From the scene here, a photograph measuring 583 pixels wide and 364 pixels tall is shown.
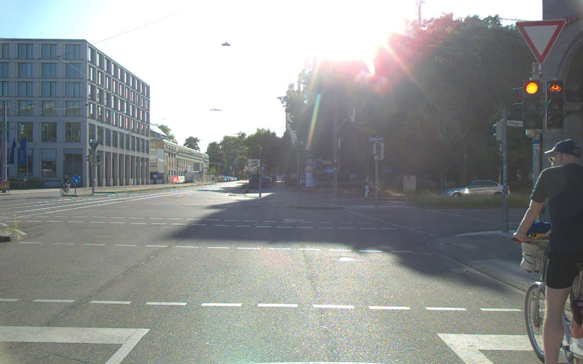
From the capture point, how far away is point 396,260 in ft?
33.0

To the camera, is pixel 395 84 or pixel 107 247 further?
pixel 395 84

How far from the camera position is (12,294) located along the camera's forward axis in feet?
21.7

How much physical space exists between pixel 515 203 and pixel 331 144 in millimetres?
22459

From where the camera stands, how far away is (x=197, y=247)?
1126 cm

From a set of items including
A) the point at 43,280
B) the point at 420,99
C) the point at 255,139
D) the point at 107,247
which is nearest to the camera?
the point at 43,280

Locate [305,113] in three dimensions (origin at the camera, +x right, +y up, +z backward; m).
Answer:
(1.35, 6.34, -47.98)

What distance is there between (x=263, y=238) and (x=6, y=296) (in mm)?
7178

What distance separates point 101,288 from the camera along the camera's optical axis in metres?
7.03

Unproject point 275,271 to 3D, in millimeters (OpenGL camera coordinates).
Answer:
(-280, -1473, -8587)

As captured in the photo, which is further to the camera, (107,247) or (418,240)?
(418,240)

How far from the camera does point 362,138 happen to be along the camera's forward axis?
1717 inches

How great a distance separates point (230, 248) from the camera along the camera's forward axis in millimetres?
11190

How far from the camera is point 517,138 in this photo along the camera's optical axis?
139 feet

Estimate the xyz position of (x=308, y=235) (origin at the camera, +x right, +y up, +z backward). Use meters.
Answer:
(0.48, -1.44, -13.97)

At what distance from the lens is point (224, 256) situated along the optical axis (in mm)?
10067

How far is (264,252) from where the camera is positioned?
10.8m

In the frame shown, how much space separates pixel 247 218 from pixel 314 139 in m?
31.6

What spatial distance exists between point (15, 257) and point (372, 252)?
23.5 feet

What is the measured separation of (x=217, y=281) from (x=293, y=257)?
289 centimetres

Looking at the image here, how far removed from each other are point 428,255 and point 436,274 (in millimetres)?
2361

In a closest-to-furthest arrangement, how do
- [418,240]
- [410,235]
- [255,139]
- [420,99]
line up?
[418,240] → [410,235] → [420,99] → [255,139]

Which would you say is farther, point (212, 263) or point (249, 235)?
point (249, 235)
